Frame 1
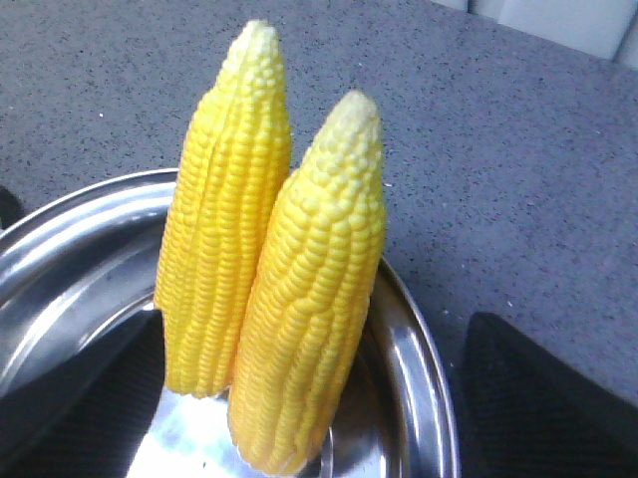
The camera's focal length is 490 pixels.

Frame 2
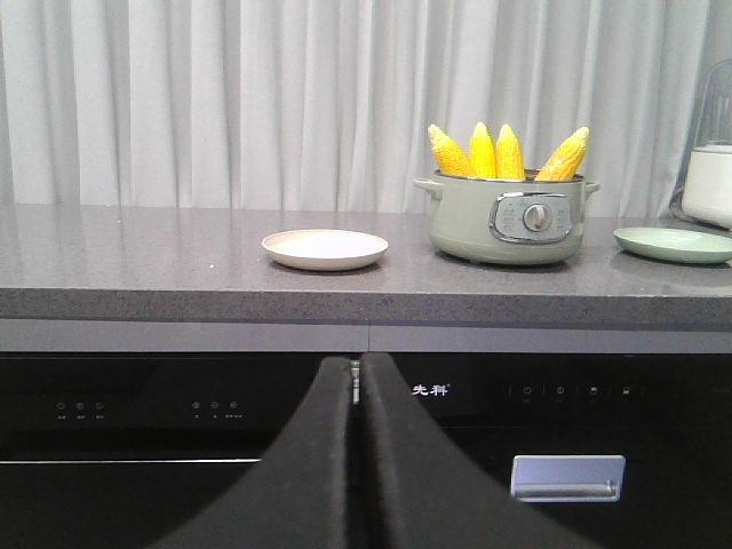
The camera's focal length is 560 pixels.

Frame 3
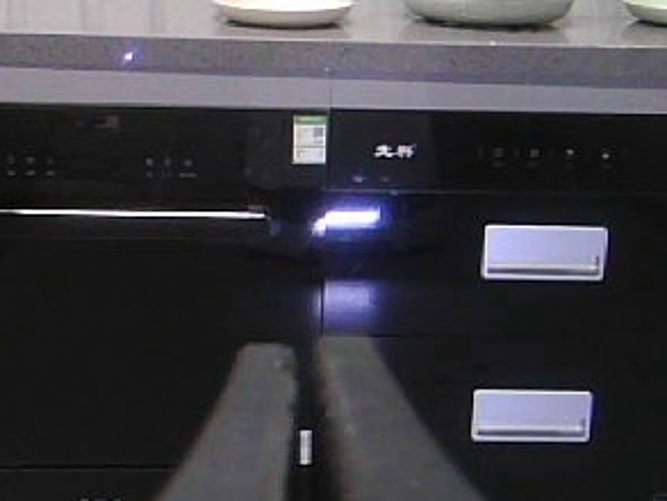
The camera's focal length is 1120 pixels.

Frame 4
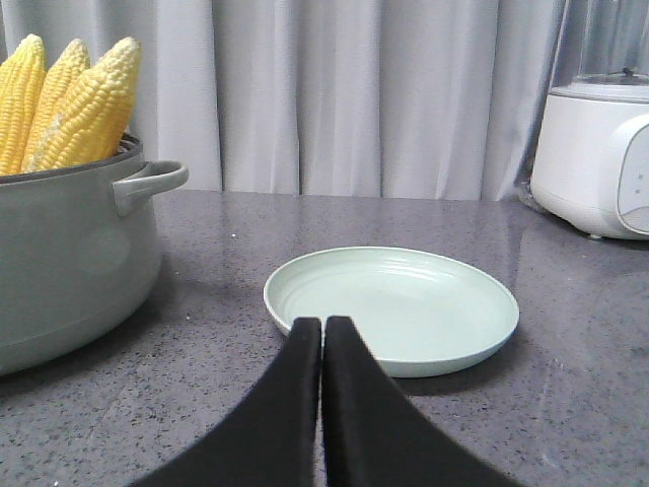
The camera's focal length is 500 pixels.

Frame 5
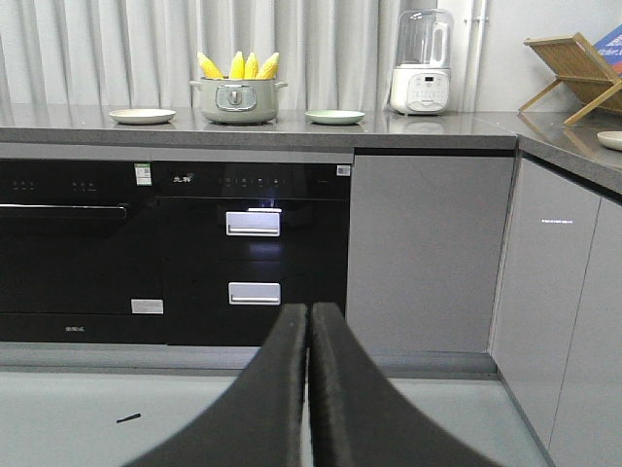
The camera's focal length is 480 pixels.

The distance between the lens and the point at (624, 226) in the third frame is 59.1 inches.
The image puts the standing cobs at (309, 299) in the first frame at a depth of 6.9 inches.
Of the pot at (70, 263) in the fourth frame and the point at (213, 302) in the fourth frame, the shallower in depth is the pot at (70, 263) in the fourth frame.
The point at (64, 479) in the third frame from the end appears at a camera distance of 61.3 inches.
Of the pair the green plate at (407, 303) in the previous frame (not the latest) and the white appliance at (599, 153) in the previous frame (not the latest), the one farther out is the white appliance.
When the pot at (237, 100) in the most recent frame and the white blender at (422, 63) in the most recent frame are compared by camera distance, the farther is the white blender.
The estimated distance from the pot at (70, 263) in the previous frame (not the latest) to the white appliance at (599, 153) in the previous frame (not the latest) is 21.4 inches.
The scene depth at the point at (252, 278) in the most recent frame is 60.0 inches.
